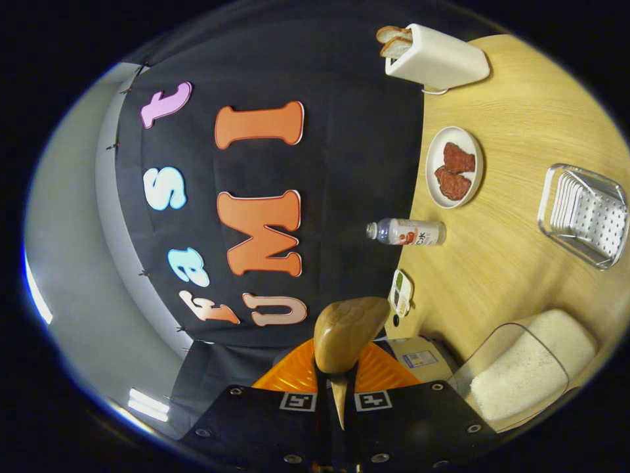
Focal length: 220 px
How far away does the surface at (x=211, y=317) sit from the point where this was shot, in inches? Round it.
38 inches
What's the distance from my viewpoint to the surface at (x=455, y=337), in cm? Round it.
34 centimetres
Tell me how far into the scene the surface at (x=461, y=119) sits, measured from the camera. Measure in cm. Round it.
31 centimetres
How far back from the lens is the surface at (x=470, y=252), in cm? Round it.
34 centimetres
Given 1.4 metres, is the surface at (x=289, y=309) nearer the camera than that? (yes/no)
yes
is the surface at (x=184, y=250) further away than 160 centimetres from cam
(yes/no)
no
